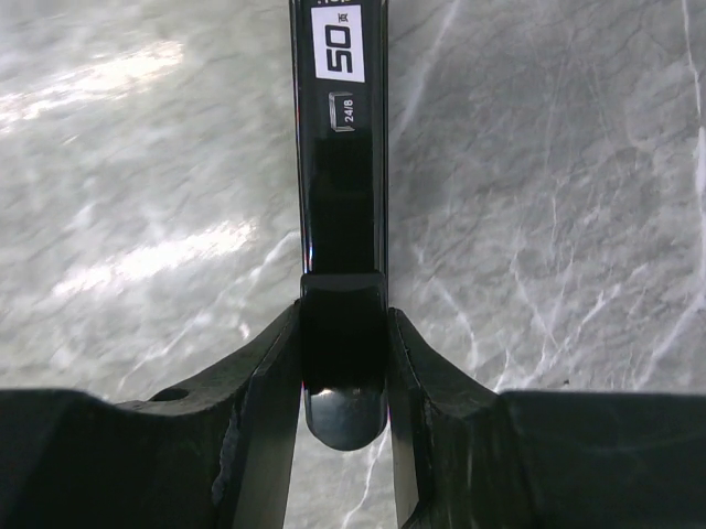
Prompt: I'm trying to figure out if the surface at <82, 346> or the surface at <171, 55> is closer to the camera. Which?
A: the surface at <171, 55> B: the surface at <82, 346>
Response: A

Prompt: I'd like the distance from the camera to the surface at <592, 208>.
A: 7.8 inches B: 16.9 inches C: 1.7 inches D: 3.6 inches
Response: A

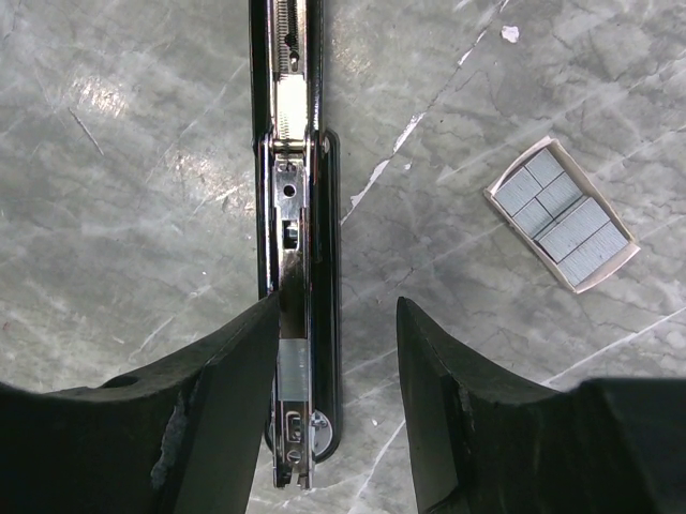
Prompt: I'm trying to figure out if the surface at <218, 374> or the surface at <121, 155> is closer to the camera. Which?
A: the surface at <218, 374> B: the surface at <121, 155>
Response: A

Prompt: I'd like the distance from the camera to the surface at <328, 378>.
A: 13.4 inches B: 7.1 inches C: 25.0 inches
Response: B

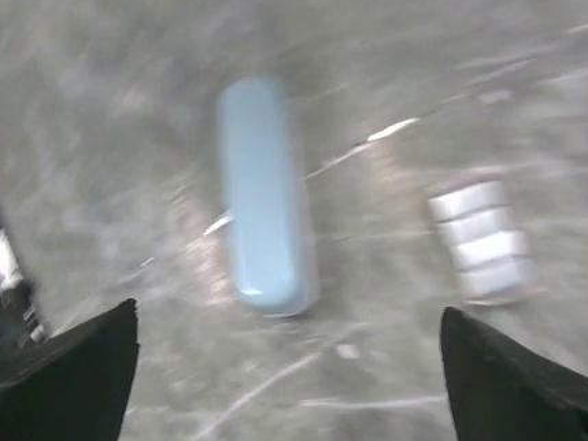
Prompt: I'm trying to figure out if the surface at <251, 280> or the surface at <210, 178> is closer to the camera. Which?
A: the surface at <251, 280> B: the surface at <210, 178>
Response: A

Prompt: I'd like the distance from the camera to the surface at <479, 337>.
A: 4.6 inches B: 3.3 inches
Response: A

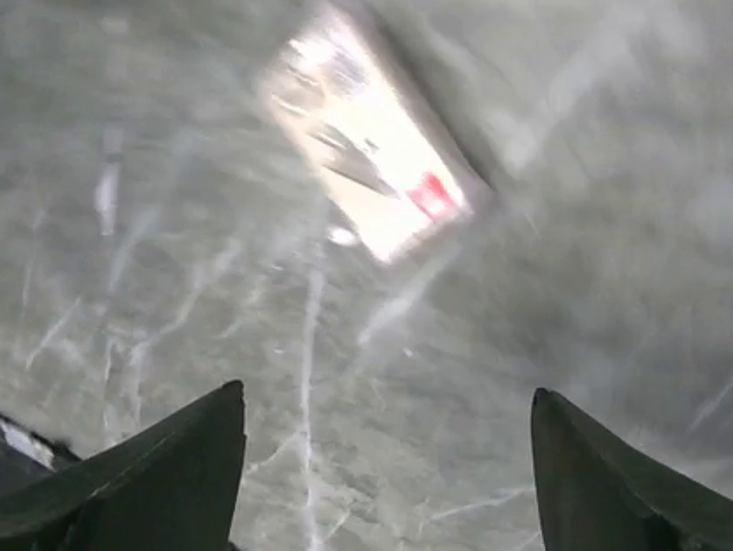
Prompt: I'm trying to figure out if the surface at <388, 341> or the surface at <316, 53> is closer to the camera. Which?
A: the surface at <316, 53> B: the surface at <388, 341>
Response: A

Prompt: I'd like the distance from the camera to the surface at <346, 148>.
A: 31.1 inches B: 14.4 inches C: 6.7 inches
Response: C

